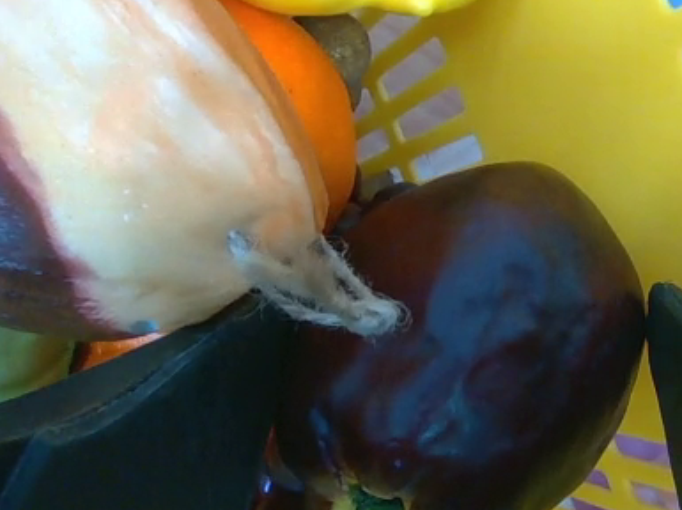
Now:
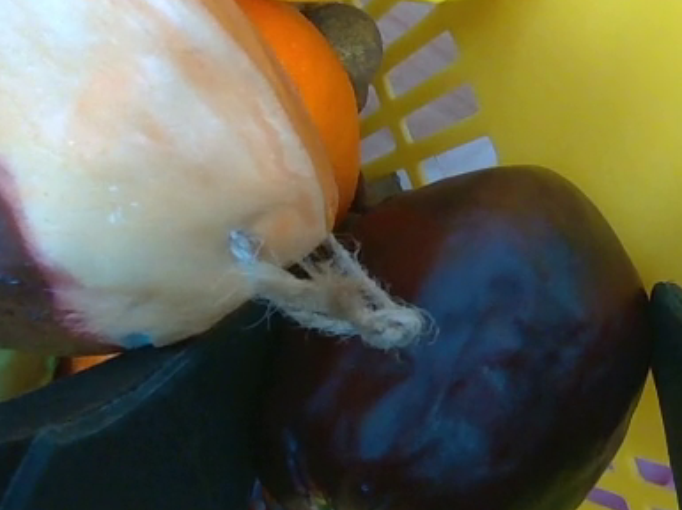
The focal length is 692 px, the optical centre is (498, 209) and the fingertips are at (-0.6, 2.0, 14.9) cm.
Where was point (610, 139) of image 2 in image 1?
[584, 134]
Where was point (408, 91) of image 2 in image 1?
[400, 93]
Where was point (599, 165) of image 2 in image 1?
[576, 158]
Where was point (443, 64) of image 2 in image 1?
[432, 67]
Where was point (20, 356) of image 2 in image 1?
[43, 337]
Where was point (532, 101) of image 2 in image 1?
[513, 101]
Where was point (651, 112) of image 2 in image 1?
[619, 109]
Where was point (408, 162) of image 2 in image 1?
[401, 160]
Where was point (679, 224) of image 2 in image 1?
[648, 210]
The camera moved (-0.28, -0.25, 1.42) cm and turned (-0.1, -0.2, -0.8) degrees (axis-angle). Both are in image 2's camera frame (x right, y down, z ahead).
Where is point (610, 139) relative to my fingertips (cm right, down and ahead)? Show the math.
Match in image 1: (584, 134)
Lens distortion: small
With the camera's turn undone = (584, 134) rotated by (0.1, 0.2, 0.8) degrees = (588, 134)
Parallax in x = 588 - 610 = -22 px
Pixels from centre = 588 - 498 = 90 px
Depth = (focal length × move right - pixels from centre × move ahead) / parallax = (692 × (-0.28) - 90 × 1.42) / (-22) = (-193.76 - 127.8) / (-22) = -321.56 / (-22) = 14.6 cm
Right of the camera = (x - centre x) × depth / focal length = (610 - 498) × 14.6 / 692 = 2.4 cm
Down from the camera = (y - centre y) × depth / focal length = (139 - 209) × 14.6 / 692 = -1.5 cm
From the fingertips = (right, down, depth) - fingertips = (2.4, -1.5, 14.6) - (-0.6, 2.0, 14.9) = (3.0, -3.5, -0.3) cm
Between the fingers? no
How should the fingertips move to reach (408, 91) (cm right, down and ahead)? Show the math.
Match in image 1: (400, 93)
Lens distortion: small
With the camera's turn undone = (400, 93) rotated by (0.1, 0.2, 0.8) degrees = (404, 90)
Parallax in x = 404 - 408 = -4 px, too small to triangulate
Estimated depth ≈ 20.4 cm
Right of the camera = (x - centre x) × depth / focal length = (408 - 498) × 20.4 / 692 = -2.7 cm
Down from the camera = (y - centre y) × depth / focal length = (91 - 209) × 20.4 / 692 = -3.5 cm
From the fingertips = (right, down, depth) - fingertips = (-2.7, -3.5, 20.4) - (-0.6, 2.0, 14.9) = (-2.1, -5.5, 5.5) cm
Between the fingers? no
